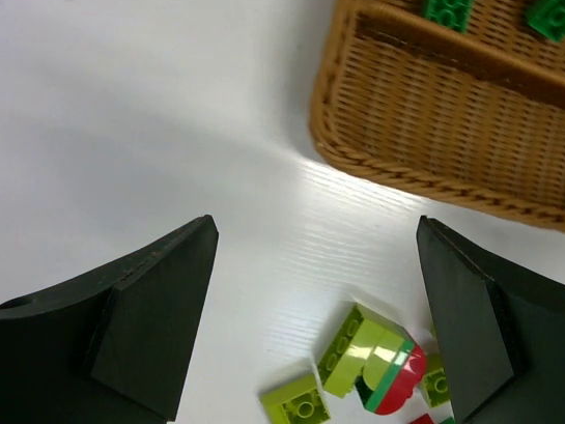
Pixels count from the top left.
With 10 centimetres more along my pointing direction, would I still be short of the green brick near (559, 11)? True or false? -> True
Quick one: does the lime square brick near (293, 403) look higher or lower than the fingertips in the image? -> The lime square brick near (293, 403) is lower in the image.
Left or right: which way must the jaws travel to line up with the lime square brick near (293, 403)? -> Compared with the jaws, the lime square brick near (293, 403) is off to the left.
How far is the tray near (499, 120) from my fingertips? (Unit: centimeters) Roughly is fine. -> From the end effector fingertips to the tray near (499, 120) it is 25 centimetres.
